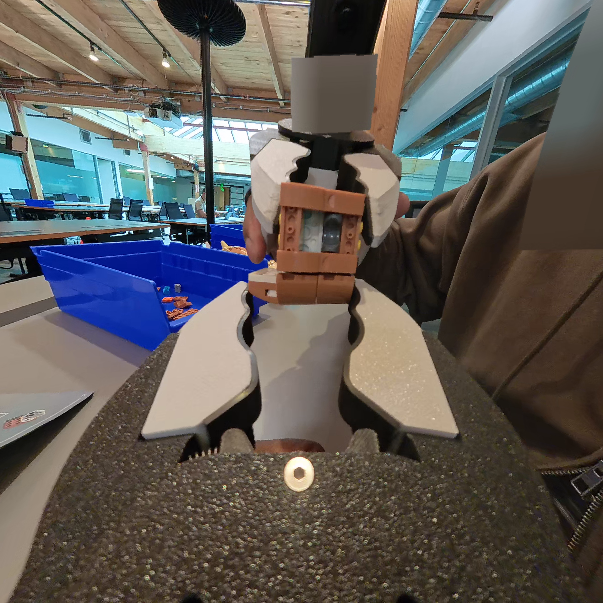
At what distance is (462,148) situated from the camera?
3.938m

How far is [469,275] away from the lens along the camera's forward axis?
11.67 inches

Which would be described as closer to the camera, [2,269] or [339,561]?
[339,561]

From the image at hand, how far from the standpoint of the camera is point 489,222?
0.909 feet

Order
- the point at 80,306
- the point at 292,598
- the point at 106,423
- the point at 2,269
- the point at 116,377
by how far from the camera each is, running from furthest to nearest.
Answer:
the point at 2,269
the point at 80,306
the point at 116,377
the point at 106,423
the point at 292,598

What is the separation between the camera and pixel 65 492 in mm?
51

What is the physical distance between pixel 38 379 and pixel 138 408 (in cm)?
30.1

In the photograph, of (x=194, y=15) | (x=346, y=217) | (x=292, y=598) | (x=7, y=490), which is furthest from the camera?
(x=194, y=15)

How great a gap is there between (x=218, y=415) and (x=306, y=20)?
16.517 ft

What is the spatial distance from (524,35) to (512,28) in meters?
0.267

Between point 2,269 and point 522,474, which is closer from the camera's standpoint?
point 522,474

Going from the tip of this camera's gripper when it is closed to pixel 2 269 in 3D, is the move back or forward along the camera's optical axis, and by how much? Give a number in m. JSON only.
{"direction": "forward", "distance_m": 3.028}

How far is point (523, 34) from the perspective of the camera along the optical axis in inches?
83.54

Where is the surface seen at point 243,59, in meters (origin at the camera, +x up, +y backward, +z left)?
(4.110, -4.291, 0.988)

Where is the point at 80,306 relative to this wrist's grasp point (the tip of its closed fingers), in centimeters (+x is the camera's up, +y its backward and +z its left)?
(-1.8, -22.5, 32.1)

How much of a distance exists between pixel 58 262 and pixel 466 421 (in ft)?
1.575

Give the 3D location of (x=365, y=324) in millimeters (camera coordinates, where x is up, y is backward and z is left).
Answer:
(-9, -95, -24)

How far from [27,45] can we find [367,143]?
24.703 feet

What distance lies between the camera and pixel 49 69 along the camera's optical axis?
16.208ft

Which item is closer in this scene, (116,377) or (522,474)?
(522,474)

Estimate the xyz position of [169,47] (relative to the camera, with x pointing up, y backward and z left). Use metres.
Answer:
(4.159, -4.139, 2.166)

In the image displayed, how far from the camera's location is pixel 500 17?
240.2 cm

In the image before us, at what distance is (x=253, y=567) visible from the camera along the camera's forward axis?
3.9 cm

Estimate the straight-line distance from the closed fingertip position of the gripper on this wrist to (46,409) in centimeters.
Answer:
24.4

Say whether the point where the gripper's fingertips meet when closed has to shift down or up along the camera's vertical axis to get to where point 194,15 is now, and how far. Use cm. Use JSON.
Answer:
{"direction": "up", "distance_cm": 138.2}

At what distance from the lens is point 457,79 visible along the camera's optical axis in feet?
9.970

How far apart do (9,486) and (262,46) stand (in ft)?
18.409
